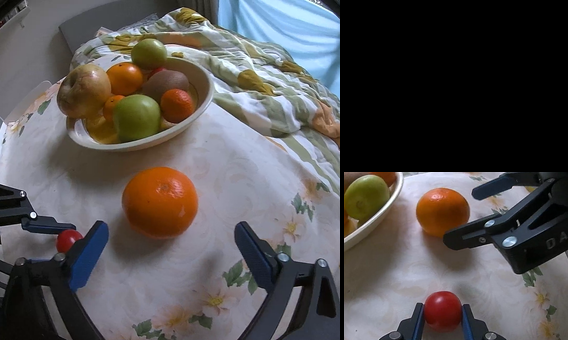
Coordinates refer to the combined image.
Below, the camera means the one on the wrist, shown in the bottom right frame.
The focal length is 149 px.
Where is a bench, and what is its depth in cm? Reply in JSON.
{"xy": [372, 296], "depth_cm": 12.7}
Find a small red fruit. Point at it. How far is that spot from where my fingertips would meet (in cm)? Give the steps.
Where the fingertips would meet: at (443, 308), depth ≈ 13.1 cm
Small red fruit: at (442, 314), depth ≈ 10.4 cm
Forward = object depth − fingertip depth = 10.4 − 13.1 = -2.7 cm
Right of the fingertips ≈ 0.0 cm
Down from the fingertips ≈ -0.3 cm
Distance = √(forward² + right² + down²) = √((-2.7)² + 0.0² + (-0.3)²) = 2.7 cm
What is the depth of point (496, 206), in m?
0.202
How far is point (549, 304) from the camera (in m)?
0.144
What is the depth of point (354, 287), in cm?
12.7
